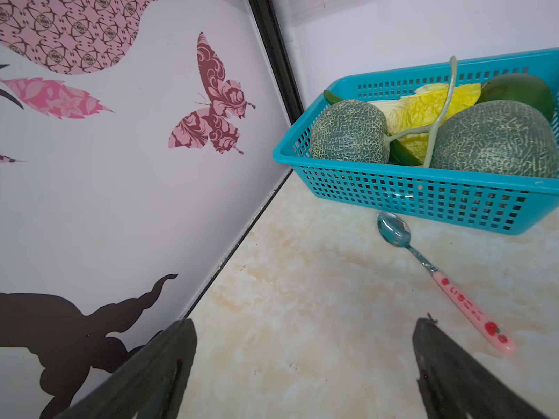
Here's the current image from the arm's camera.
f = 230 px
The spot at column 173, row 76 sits 35 centimeters from the camera.
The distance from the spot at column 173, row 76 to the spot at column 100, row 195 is 18 centimeters.
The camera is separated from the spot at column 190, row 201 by 40 centimeters.
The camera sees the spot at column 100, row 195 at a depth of 30 centimeters.
